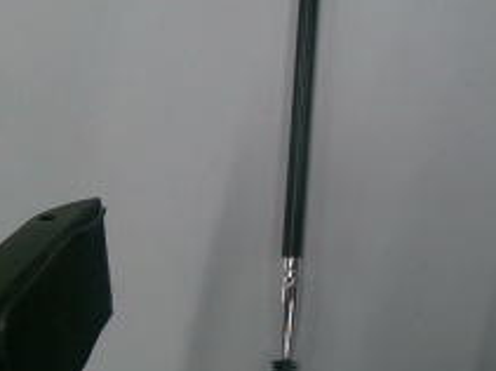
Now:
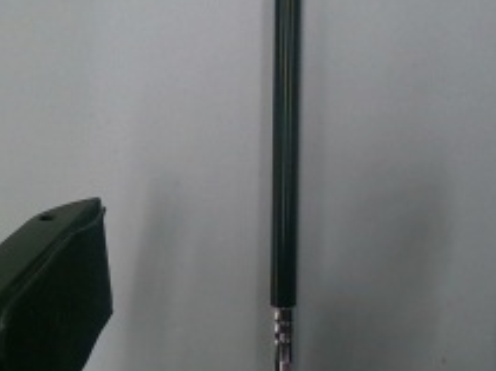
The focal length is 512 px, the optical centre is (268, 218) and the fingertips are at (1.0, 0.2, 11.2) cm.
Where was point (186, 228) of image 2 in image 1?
[204, 204]
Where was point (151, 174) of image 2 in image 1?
[171, 161]
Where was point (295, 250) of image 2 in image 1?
[303, 215]
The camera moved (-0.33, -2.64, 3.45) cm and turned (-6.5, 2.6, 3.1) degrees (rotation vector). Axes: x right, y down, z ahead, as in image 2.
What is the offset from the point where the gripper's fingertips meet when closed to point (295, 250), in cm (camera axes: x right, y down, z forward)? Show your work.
In image 1: (303, 215)
Lens distortion: small
Without the rotation = (303, 215) rotated by (6.5, -2.6, -3.1) degrees = (278, 155)
Disparity in y = 155 - 250 = -95 px
Pixels from centre = 155 - 218 = -63 px
Depth = (focal length * move down - pixels from centre * move ahead) / disparity = (512 * (-2.64) - (-63) * 3.45) / (-95) = (-1351.68 - (-217.35)) / (-95) = -1134.33 / (-95) = 11.9 cm
Right of the camera = (x - centre x) * depth / focal length = (295 - 268) * 11.9 / 512 = 0.6 cm
Down from the camera = (y - centre y) * depth / focal length = (250 - 218) * 11.9 / 512 = 0.7 cm
From the fingertips = (right, down, depth) - fingertips = (0.6, 0.7, 11.9) - (1.0, 0.2, 11.2) = (-0.4, 0.5, 0.7) cm
Is that point where the fingertips would close? maybe
